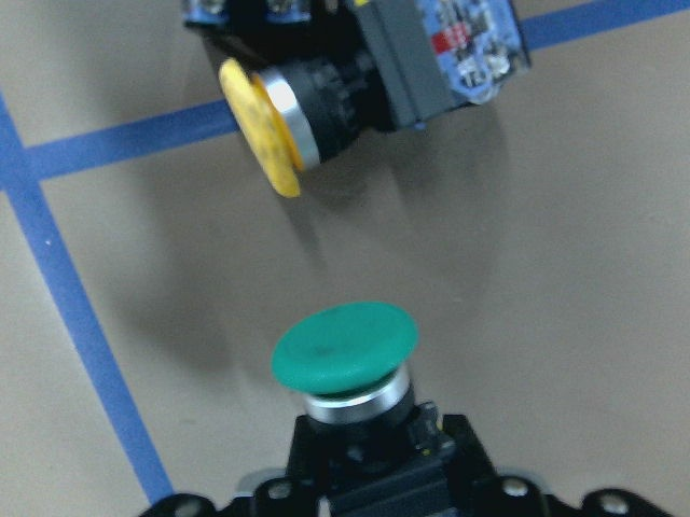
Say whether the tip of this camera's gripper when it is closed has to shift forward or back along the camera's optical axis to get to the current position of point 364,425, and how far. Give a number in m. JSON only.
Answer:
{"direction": "back", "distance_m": 0.025}

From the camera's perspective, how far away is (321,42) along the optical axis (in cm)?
13.4

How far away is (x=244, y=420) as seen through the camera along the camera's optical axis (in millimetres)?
189

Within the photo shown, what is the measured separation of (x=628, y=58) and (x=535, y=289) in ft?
0.29

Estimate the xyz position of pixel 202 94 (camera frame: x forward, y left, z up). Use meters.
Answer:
(0.156, 0.046, 0.051)

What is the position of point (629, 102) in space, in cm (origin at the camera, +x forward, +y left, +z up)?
(18.3, -10.3, 5.7)

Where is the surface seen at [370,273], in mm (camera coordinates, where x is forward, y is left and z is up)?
(182, -8, -6)

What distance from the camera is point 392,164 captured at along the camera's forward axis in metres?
0.17

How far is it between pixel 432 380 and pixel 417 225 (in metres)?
0.06

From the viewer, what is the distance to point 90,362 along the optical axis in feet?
0.57

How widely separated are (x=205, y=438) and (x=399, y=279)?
9.5 cm

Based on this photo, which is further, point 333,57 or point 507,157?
point 507,157

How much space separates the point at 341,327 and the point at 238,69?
7.9 centimetres

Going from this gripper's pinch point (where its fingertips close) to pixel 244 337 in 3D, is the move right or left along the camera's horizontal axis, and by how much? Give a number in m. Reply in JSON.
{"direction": "left", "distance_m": 0.050}

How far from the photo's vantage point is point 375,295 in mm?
185

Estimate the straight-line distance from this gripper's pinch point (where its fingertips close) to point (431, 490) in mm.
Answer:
33

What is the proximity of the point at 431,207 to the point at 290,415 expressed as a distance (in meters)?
0.10

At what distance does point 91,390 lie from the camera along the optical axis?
6.93 inches

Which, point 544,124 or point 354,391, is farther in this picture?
point 544,124

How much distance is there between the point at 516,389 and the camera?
0.676 ft

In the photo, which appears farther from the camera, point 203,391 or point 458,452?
point 203,391

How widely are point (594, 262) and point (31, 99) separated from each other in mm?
205

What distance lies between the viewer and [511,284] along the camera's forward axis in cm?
19.3

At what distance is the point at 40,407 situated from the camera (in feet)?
0.57

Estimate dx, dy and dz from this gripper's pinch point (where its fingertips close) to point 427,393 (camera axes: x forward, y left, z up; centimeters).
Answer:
(3.8, -1.9, 0.4)
